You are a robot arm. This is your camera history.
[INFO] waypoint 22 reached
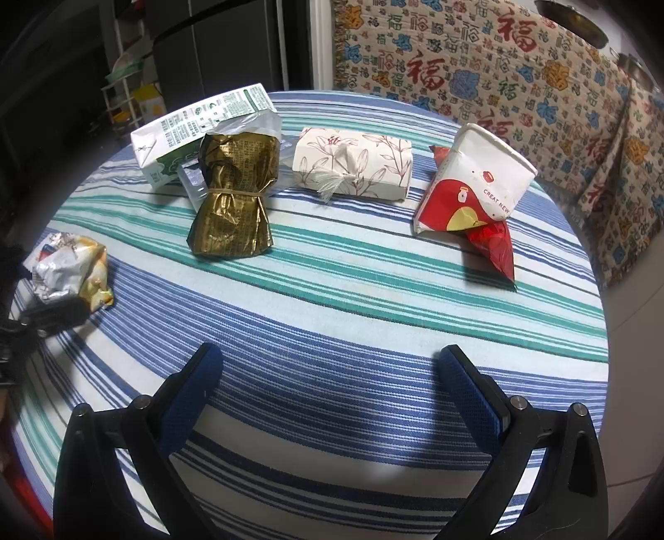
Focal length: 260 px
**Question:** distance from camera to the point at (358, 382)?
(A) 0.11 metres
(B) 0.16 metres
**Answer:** A

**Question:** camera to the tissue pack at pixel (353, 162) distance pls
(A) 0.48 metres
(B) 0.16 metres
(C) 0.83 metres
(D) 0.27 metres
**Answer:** B

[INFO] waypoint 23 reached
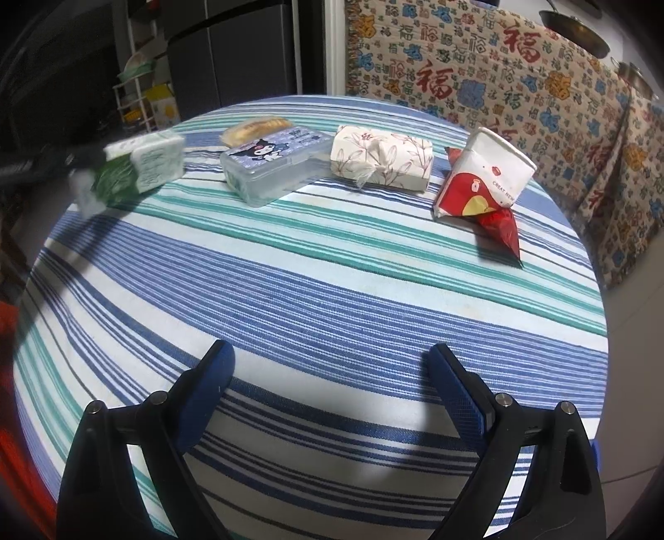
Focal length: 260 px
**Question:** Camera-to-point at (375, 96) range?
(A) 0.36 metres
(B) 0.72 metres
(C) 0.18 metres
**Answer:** B

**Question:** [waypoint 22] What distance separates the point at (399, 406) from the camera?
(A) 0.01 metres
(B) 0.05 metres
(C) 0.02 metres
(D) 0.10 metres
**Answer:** D

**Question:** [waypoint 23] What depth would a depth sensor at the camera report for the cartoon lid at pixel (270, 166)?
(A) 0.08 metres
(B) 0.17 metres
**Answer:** B

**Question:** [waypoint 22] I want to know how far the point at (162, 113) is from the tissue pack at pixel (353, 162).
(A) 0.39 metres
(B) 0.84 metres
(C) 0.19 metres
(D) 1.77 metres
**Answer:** D

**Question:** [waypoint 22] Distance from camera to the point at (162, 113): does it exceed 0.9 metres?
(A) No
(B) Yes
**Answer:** B

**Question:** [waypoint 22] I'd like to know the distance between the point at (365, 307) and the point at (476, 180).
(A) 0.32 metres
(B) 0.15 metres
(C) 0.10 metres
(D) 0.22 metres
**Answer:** C

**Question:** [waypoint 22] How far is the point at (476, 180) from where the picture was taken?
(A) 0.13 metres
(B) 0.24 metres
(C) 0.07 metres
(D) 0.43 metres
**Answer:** A

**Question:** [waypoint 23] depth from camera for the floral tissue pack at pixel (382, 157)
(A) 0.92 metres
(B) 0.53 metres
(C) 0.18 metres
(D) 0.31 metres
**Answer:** C

